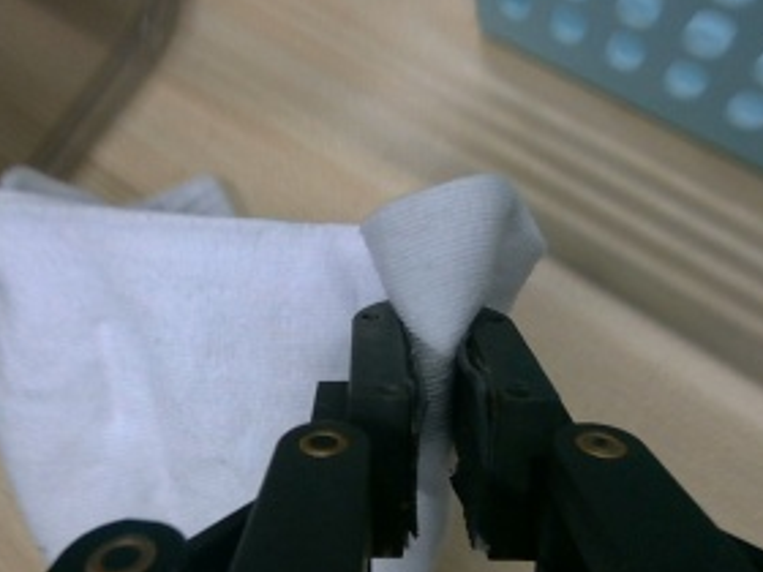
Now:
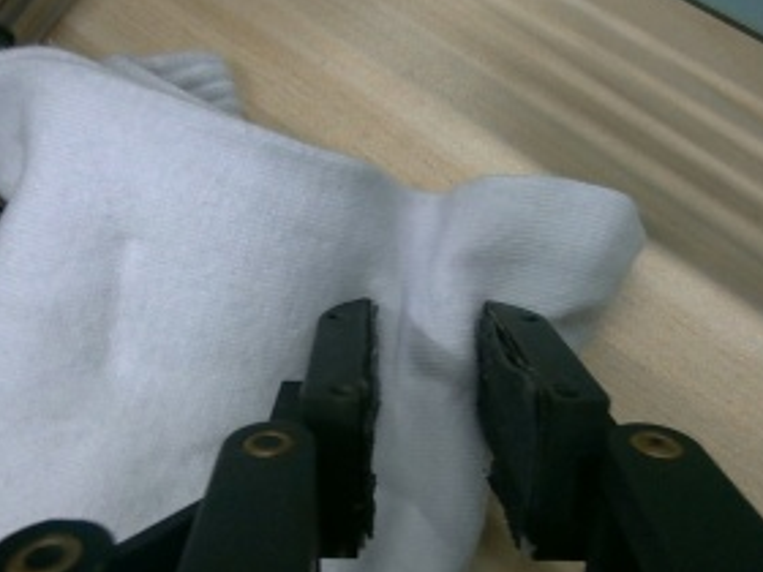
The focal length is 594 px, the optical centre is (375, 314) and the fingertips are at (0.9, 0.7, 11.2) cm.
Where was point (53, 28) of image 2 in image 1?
[82, 158]
